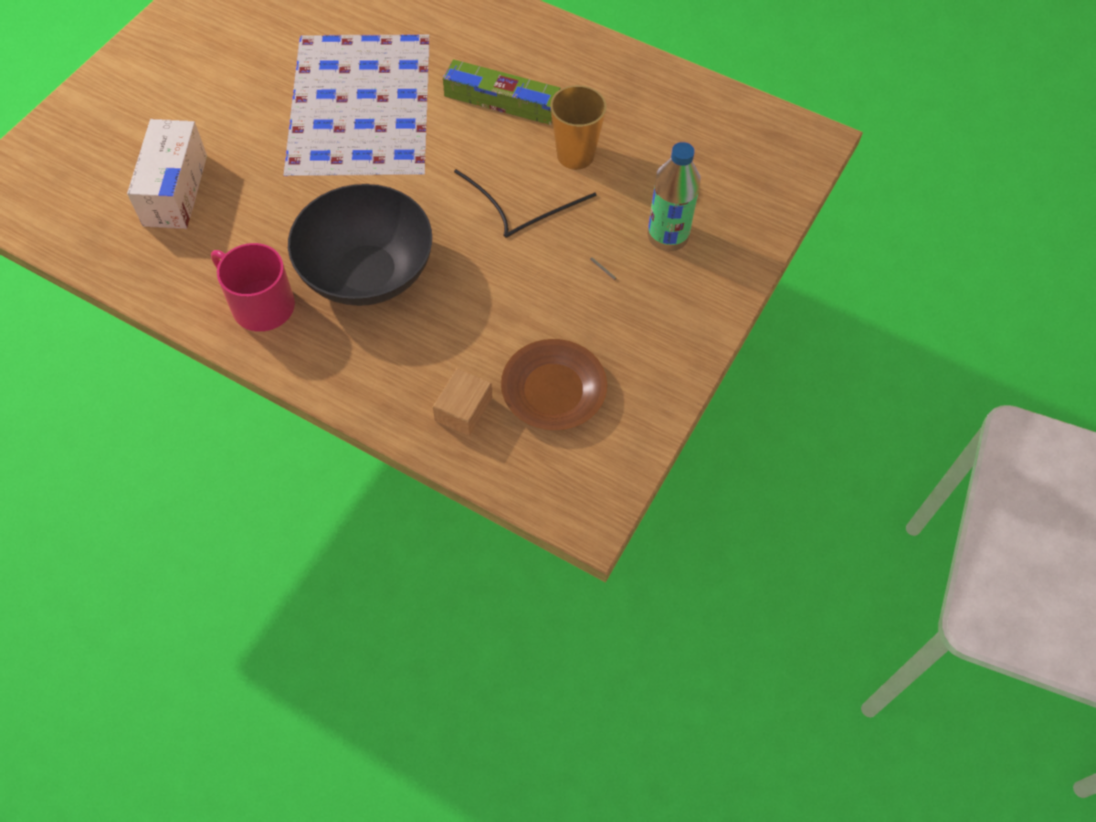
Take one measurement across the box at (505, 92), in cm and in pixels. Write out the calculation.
Physical span ≈ 17.3 cm
Opposite edges: (443, 76), (550, 104)
Span in the image = √((550 - 443)² + (104 - 76)²) = 111 px
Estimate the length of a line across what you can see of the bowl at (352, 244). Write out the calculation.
Physical span ≈ 19.6 cm
Opposite edges: (288, 244), (431, 244)
Span in the image = 431 - 288 = 143 px
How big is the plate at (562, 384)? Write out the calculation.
Physical span ≈ 14.0 cm
Opposite edges: (500, 384), (606, 384)
Span in the image = 606 - 500 = 106 px
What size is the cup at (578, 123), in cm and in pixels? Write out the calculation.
Physical span ≈ 12.0 cm
Opposite edges: (578, 85), (578, 169)
Span in the image = 169 - 85 = 84 px
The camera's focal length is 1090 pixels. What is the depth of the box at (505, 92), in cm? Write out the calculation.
Depth = focal length · physical span / span in the image = 1090 · 17.3 / 111 = 169.9 cm
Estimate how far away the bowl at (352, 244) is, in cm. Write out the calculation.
Depth = focal length · physical span / span in the image = 1090 · 19.6 / 143 = 149.4 cm
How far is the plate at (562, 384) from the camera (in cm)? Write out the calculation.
Depth = focal length · physical span / span in the image = 1090 · 14.0 / 106 = 144.0 cm
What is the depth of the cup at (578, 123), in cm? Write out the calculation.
Depth = focal length · physical span / span in the image = 1090 · 12.0 / 84 = 155.7 cm
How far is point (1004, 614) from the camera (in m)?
1.592
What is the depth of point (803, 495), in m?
2.188
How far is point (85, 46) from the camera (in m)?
2.766
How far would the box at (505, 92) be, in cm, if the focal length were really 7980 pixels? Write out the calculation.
Depth = focal length · physical span / span in the image = 7980 · 17.3 / 111 = 1243.7 cm
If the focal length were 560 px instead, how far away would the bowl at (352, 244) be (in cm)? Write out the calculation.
Depth = focal length · physical span / span in the image = 560 · 19.6 / 143 = 76.8 cm
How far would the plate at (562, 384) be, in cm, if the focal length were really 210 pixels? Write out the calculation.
Depth = focal length · physical span / span in the image = 210 · 14.0 / 106 = 27.7 cm
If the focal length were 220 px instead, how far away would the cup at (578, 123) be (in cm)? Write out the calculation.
Depth = focal length · physical span / span in the image = 220 · 12.0 / 84 = 31.4 cm
